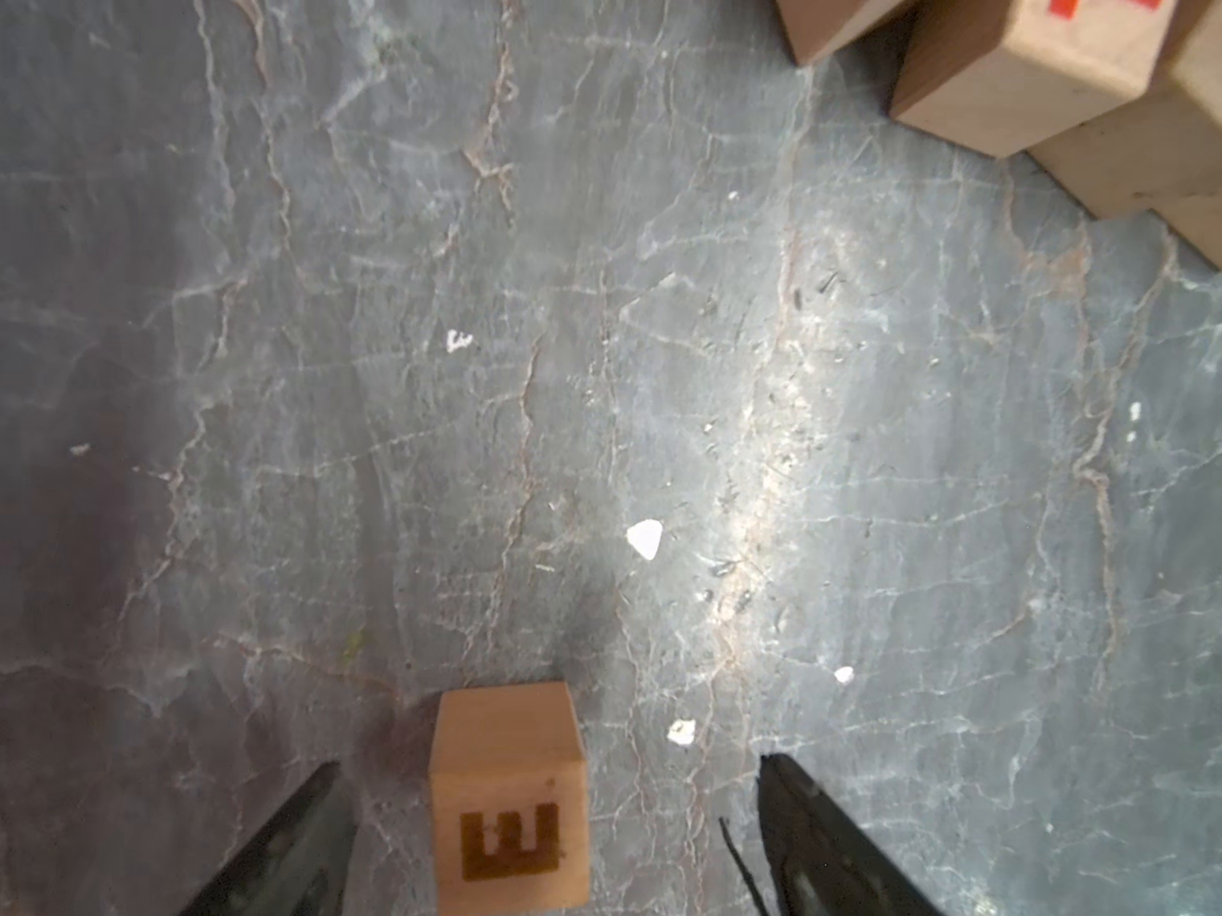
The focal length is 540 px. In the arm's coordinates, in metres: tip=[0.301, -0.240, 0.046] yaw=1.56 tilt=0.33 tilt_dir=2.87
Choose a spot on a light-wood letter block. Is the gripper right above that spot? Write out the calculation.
Light-wood letter block: pixel (505, 768)
Going straight down, the gripper lands at: (553, 761)
Error right in the picture ≈ -0.009 m
Error up in the picture ≈ 0.000 m
Picture right, in the arm's axes = (cos(yaw), sin(yaw)) = (cos(1.56), sin(1.56)) = (0.011, 1.000)
Picture up, in the arm's axes = (-sin(yaw), cos(yaw)) = (-1.000, 0.011)
Move = error right · picture right + error up · picture up = -0.009 · (0.011, 1.000) + 0.000 · (-1.000, 0.011) = (0.000, -0.009) m
Target = tip + move = (0.301, -0.240) + (0.000, -0.009) = (0.301, -0.249) m
Distance to move = √(0.000² + (-0.009)²) = 0.009 m
Lined up (within 0.02 m)? 0.009 < 0.02, so yes
